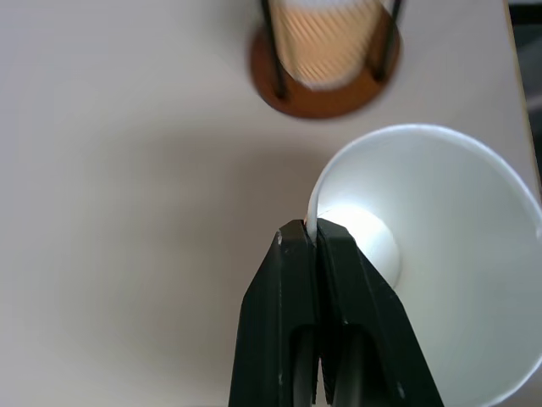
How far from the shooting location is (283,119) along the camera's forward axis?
0.234 metres

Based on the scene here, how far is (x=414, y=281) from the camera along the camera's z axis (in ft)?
0.467

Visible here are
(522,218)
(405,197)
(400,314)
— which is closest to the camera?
(400,314)

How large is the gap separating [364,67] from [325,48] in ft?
0.163

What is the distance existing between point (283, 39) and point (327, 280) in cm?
16.6

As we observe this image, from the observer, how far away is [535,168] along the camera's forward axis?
20.0cm

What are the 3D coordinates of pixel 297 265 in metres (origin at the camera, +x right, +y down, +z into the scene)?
(0.005, 0.012, 0.068)

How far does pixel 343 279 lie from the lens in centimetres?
6.6

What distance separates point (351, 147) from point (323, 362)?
5.5cm

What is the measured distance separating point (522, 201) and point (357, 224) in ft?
0.237

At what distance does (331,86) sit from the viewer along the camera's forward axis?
0.228m

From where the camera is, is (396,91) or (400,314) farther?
(396,91)

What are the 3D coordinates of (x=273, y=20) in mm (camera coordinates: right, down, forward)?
(1, -99, 178)

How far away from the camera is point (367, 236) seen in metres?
0.156

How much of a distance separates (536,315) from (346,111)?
0.545 ft

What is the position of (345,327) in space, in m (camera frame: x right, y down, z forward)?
(0.013, 0.022, 0.059)

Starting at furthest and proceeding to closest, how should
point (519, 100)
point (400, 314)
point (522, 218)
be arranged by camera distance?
point (519, 100) → point (522, 218) → point (400, 314)

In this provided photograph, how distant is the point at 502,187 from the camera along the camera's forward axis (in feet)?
0.304

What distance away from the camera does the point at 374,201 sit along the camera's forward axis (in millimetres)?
143

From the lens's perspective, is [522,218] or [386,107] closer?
[522,218]

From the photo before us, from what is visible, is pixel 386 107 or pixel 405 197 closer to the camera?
pixel 405 197

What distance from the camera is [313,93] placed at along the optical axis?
229 mm

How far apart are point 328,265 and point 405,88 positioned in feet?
0.653
